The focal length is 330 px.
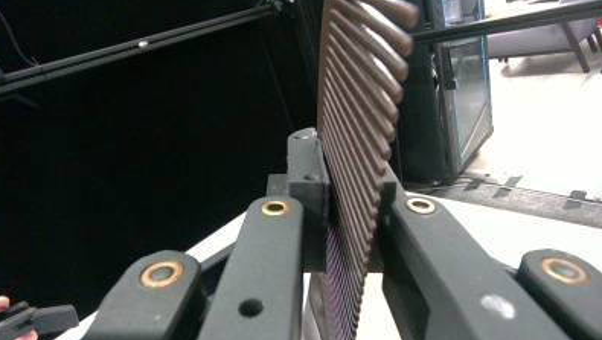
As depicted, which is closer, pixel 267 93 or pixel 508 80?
pixel 267 93

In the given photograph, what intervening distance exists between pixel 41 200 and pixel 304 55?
3.387 feet

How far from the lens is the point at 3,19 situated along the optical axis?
2.753 ft

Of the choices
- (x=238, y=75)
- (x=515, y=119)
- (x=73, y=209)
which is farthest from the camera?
(x=515, y=119)

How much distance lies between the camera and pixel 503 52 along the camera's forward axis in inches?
110.57

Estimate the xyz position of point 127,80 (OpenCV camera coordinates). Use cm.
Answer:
(-55.6, -28.8, 105.6)

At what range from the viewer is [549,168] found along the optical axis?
1.613 m

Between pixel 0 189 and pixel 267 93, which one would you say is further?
pixel 267 93

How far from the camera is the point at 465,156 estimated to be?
175.6 centimetres

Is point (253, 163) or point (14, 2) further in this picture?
point (253, 163)

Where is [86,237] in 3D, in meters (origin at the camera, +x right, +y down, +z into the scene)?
(-0.707, 0.221, 1.094)

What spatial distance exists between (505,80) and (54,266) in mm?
3440

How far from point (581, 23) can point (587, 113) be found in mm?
1082

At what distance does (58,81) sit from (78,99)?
6.8 cm

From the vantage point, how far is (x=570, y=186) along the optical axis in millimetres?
1452

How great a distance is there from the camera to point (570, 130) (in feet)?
6.102

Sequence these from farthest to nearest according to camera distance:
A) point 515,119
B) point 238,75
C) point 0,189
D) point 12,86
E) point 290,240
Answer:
point 515,119, point 238,75, point 0,189, point 12,86, point 290,240

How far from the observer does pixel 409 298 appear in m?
0.068

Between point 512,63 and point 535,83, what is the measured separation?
2.555ft

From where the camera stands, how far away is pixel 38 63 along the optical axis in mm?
900

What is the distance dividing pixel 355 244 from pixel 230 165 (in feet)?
4.239

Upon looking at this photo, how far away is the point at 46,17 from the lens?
89.5 centimetres

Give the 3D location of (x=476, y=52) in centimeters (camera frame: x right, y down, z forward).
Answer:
(86.9, -58.2, 161.3)
